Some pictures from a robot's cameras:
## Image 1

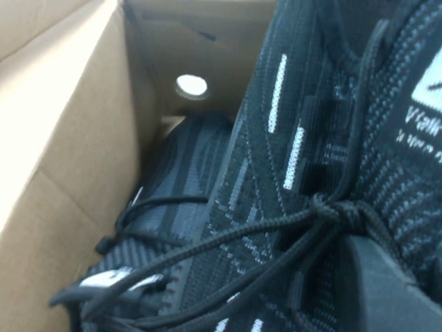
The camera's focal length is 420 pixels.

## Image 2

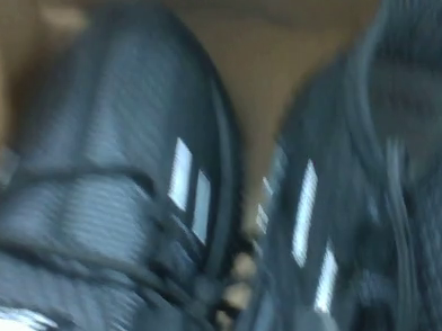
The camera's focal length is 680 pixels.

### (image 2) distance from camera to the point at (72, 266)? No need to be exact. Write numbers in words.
Twenty-one centimetres

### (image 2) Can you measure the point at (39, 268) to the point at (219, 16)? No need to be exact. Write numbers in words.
Sixteen centimetres

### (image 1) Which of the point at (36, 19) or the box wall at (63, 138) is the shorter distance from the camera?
The box wall at (63, 138)

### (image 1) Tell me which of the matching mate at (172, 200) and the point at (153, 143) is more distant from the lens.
The point at (153, 143)

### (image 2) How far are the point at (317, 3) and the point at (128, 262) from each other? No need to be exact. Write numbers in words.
Fifteen centimetres

